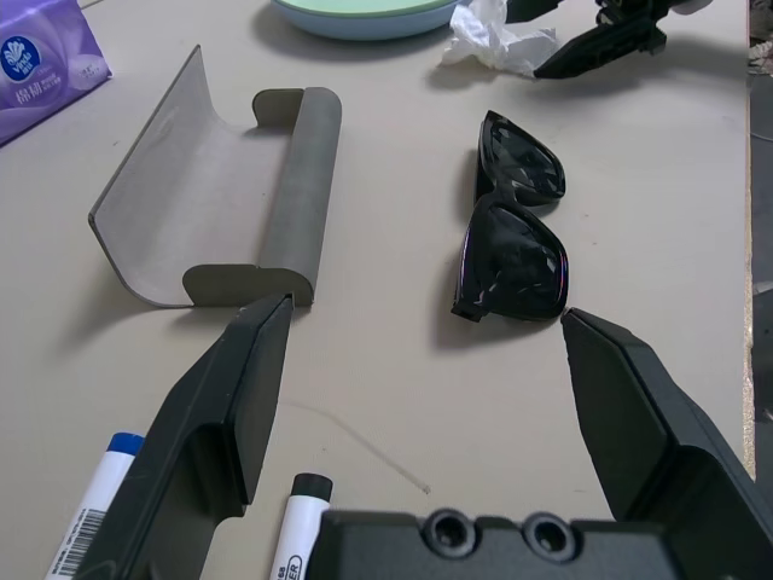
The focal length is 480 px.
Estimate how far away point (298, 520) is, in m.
0.153
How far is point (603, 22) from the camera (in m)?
0.345
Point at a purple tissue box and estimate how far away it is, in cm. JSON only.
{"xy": [52, 63], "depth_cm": 33.0}
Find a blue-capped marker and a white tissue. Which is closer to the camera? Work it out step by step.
Blue-capped marker: at (125, 446), depth ≈ 17.6 cm
White tissue: at (481, 36), depth ≈ 34.9 cm
Comparison: 17.6 < 34.9
Answer: blue-capped marker
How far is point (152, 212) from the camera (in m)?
0.237
